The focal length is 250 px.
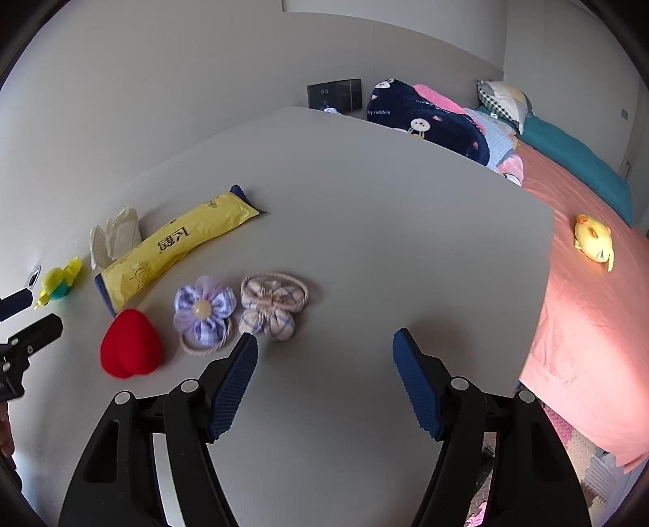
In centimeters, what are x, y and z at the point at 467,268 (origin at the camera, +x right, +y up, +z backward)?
(10.0, 0.4, -15.5)

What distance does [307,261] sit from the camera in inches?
6.45

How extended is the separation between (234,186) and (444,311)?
19.5 cm

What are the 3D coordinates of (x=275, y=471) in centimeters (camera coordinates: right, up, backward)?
(-2.3, -9.3, -8.8)

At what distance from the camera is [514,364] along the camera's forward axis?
110mm

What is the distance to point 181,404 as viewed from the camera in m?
0.060

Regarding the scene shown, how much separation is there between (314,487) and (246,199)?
209mm

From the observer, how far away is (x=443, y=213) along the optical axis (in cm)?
19.1

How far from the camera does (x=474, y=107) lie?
3.735 feet

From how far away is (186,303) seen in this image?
0.130 metres

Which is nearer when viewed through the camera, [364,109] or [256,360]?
[256,360]

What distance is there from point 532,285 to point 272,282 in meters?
0.190

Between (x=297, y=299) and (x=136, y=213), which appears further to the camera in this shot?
(x=136, y=213)

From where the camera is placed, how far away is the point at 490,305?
136mm

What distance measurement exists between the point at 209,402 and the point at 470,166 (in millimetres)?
329

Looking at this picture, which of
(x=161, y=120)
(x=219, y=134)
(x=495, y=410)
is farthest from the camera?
(x=219, y=134)

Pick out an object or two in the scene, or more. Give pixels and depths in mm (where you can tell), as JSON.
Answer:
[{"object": "bed", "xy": [588, 324]}, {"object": "crumpled tissue", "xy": [116, 235], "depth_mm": 167}, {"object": "yellow wrapper", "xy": [179, 243], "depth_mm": 154}]

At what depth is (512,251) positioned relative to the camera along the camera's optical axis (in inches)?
6.41
